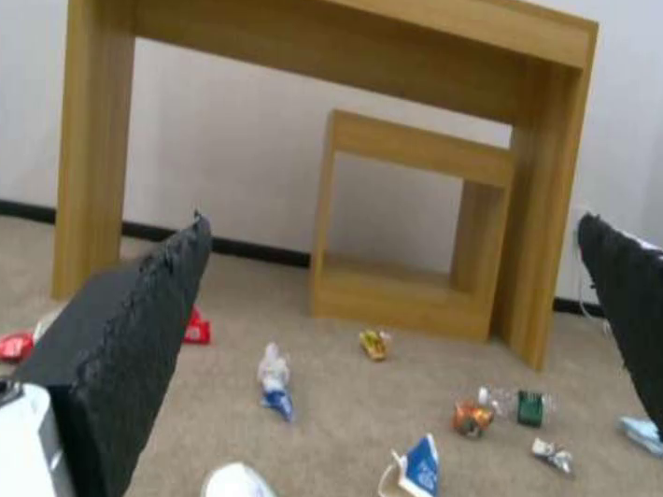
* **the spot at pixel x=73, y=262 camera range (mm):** 1209
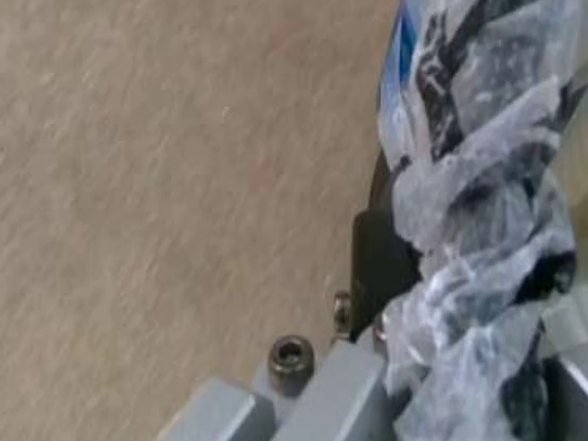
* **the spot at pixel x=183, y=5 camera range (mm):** 405
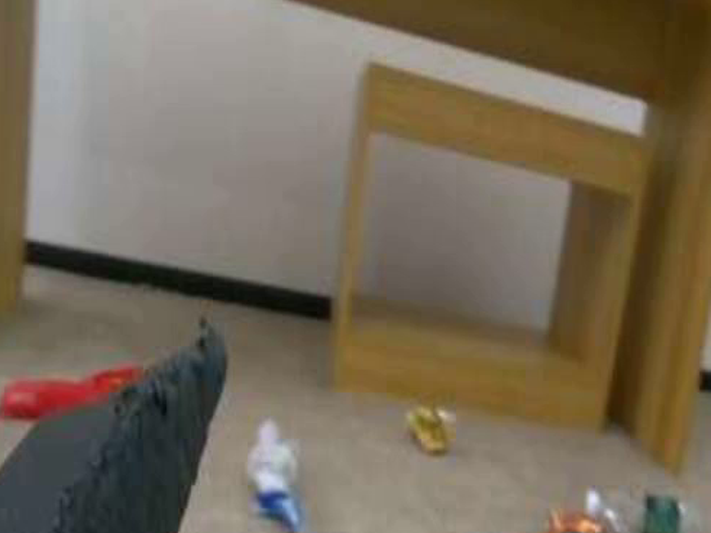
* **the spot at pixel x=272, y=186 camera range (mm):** 1825
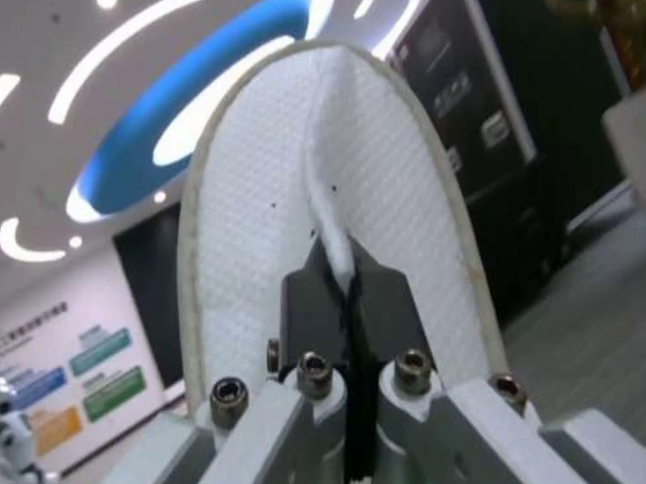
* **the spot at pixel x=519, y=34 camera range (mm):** 2253
